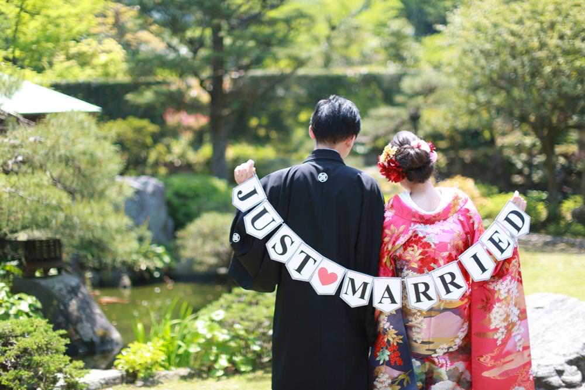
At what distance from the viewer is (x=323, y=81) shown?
15797 millimetres

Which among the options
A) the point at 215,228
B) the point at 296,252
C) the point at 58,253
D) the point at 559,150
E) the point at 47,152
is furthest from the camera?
the point at 559,150

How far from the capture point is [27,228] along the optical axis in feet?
16.9

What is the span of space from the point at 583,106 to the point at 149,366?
7081 mm

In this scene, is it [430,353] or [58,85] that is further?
[58,85]

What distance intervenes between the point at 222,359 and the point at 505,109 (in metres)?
6.67

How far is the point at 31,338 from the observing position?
3.74 meters

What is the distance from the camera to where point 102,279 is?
361 inches

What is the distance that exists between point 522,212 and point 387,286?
642 millimetres

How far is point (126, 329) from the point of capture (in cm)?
679

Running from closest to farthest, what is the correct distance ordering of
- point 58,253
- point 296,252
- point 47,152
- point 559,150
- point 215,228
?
1. point 296,252
2. point 47,152
3. point 58,253
4. point 215,228
5. point 559,150

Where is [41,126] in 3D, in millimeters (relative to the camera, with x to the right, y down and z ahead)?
(-1821, -495, 4789)

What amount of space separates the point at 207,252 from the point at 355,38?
40.6ft

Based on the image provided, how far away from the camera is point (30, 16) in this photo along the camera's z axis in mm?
4805

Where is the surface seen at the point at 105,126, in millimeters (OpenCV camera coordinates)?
(-2764, -1005, 9719)

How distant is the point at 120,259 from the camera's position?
20.4ft

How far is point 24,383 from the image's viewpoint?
3.68 metres

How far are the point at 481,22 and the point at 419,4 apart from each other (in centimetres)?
890

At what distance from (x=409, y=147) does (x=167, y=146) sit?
12205 mm

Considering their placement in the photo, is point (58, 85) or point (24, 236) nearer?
point (24, 236)

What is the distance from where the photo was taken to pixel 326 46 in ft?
60.1

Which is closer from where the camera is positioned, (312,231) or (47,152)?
(312,231)

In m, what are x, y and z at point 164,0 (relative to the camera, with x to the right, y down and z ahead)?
(-2.28, -3.47, 11.78)
